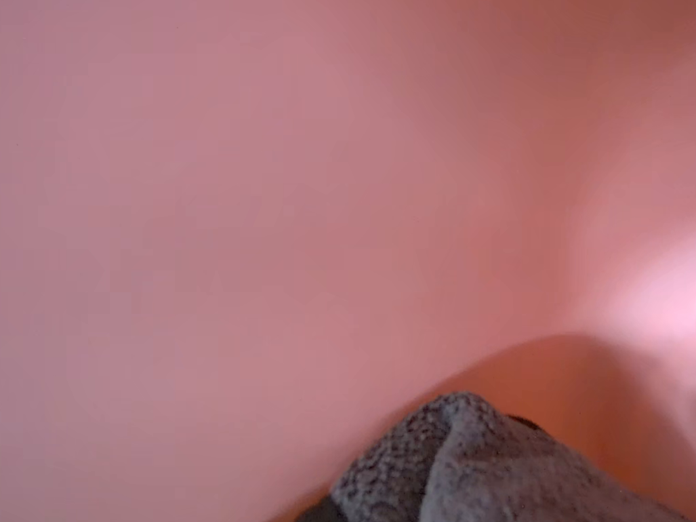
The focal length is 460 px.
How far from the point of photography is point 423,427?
7.9cm

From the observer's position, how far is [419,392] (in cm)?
8.9

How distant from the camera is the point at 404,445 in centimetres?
7.7

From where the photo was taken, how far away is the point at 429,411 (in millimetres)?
81
